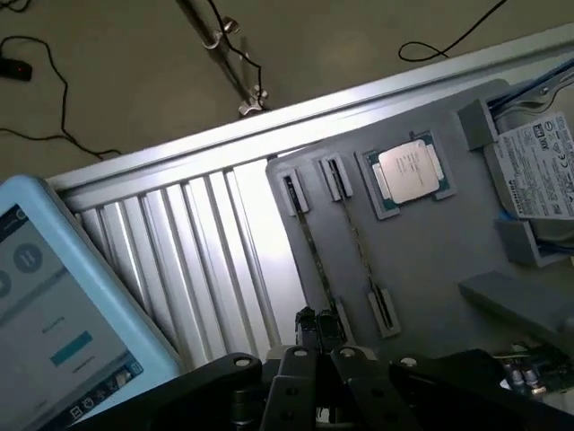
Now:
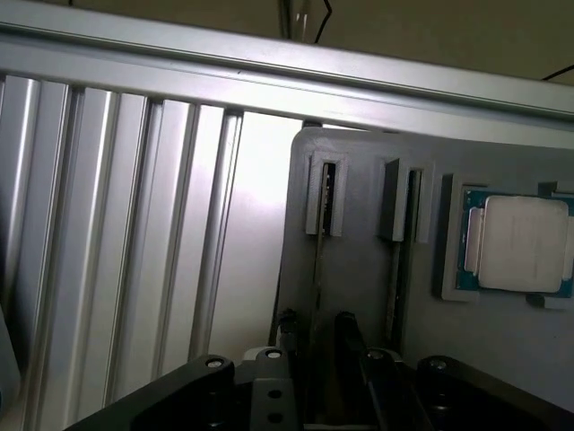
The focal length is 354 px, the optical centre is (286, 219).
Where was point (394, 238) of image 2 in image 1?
[335, 199]
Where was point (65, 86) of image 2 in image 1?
[135, 197]
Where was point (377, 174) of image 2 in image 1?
[317, 169]
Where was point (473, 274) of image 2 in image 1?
[390, 199]
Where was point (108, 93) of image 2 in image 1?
[159, 191]
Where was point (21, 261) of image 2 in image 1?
[152, 300]
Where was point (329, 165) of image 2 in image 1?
[286, 178]
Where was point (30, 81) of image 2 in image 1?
[116, 203]
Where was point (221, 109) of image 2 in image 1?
[220, 172]
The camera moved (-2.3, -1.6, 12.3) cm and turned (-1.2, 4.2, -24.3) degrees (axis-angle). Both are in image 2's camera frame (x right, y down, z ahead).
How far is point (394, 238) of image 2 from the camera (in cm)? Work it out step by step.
Same point in image 1: (335, 199)
Lens distortion: small
Without the rotation = (335, 199) rotated by (1.2, -4.2, 24.3) degrees = (315, 208)
Parallax in x = 315 - 394 = -79 px
Pixels from centre = 315 - 286 = 29 px
Depth = (focal length · move right - pixels from centre · move ahead) / parallax = (354 · (-2.3) - 29 · 12.3) / (-79) = (-814.2 - 356.7) / (-79) = -1170.9 / (-79) = 14.8 cm
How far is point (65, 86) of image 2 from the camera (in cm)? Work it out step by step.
Same point in image 1: (135, 197)
Lens distortion: small
Without the rotation = (135, 197) rotated by (1.2, -4.2, 24.3) degrees = (129, 121)
Parallax in x = 129 - 65 = 64 px
Pixels from centre = 129 - 286 = -157 px
Depth = (focal length · move right - pixels from centre · move ahead) / parallax = (354 · (-2.3) - (-157) · 12.3) / 64 = (-814.2 - (-1931.1)) / 64 = 1116.9 / 64 = 17.5 cm
